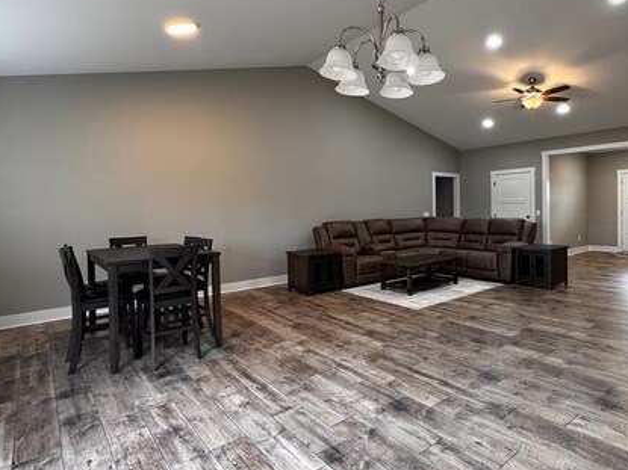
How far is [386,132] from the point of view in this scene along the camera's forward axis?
7715 millimetres

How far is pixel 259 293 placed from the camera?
6.05m

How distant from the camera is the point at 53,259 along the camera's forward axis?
5.18m

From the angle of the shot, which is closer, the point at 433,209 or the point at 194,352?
the point at 194,352

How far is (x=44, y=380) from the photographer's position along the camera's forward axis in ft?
11.3

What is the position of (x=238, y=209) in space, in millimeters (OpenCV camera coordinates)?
(-1069, -396, 6249)

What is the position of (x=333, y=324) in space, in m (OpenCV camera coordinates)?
(0.25, 0.95, 4.37)

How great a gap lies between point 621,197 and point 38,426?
10.8m

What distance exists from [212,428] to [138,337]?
5.42ft

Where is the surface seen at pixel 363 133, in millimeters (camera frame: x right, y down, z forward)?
(973, -1892, 7390)

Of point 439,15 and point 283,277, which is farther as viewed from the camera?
point 283,277

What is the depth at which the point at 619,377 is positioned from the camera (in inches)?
103

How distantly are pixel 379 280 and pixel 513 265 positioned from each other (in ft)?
6.94

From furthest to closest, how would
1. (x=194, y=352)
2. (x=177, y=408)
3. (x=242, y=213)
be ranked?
1. (x=242, y=213)
2. (x=194, y=352)
3. (x=177, y=408)

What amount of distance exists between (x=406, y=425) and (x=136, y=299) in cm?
257

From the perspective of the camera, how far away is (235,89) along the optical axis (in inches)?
240

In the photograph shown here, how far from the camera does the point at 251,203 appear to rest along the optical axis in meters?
6.34

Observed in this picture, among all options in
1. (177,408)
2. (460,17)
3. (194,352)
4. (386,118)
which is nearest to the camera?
(177,408)

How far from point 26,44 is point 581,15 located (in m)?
5.53

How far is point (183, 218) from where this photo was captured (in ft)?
19.2

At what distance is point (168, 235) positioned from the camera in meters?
5.73

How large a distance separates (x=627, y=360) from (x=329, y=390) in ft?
7.61

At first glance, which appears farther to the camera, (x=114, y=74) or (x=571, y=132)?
(x=571, y=132)
